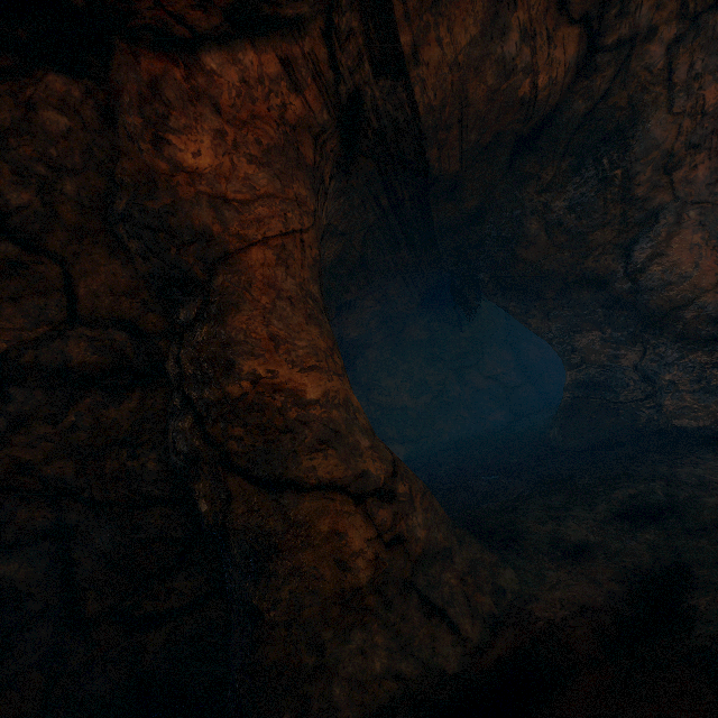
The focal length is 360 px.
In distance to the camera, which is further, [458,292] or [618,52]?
[458,292]

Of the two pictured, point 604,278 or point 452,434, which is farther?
point 452,434

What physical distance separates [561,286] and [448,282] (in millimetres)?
4824

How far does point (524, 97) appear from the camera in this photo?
4.02 metres

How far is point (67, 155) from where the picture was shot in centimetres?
294

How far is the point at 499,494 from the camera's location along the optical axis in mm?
5703

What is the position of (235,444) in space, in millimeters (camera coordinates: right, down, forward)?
(-1000, 692, 2895)

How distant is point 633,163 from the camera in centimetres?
460

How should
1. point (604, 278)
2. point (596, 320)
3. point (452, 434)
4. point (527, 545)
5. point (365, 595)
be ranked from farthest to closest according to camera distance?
1. point (452, 434)
2. point (596, 320)
3. point (604, 278)
4. point (527, 545)
5. point (365, 595)

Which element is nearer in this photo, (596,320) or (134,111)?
(134,111)

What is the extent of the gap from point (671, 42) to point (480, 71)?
2319 mm

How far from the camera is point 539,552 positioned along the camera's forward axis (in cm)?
336

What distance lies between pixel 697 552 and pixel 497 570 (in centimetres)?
157

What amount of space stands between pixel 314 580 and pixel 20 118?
407 centimetres

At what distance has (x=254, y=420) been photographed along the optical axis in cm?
283

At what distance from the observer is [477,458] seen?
8.52 metres

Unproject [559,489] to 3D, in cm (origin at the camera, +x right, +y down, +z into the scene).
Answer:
(246, 160, 440)

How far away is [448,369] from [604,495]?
8.91m

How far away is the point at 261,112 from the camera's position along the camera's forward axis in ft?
10.1

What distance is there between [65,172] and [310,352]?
8.31 feet

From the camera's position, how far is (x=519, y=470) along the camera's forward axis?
21.7 feet

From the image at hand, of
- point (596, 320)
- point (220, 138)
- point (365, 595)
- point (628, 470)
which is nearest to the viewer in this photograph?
point (365, 595)

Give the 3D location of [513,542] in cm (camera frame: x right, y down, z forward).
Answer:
(151, 179, 350)
